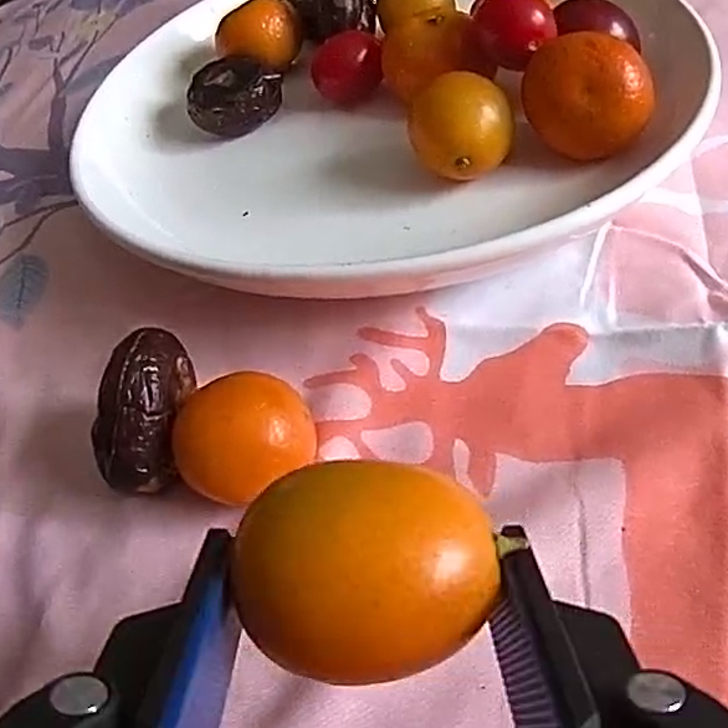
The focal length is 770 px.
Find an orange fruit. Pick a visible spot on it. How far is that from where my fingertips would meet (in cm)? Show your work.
Where the fingertips would meet: at (378, 568), depth ≈ 12.9 cm
Orange fruit: at (364, 568), depth ≈ 10.1 cm
Ahead = object depth - fingertip depth = 10.1 - 12.9 = -2.8 cm
Right of the fingertips ≈ -0.2 cm
Down from the fingertips ≈ -0.8 cm
Distance = sqrt(ahead^2 + right^2 + down^2) = sqrt((-2.8)^2 + (-0.2)^2 + (-0.8)^2) = 2.9 cm
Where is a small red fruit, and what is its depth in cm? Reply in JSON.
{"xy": [350, 59], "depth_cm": 29.6}
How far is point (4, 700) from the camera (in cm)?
17.7
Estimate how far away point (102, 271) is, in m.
0.285
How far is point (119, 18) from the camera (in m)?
0.451
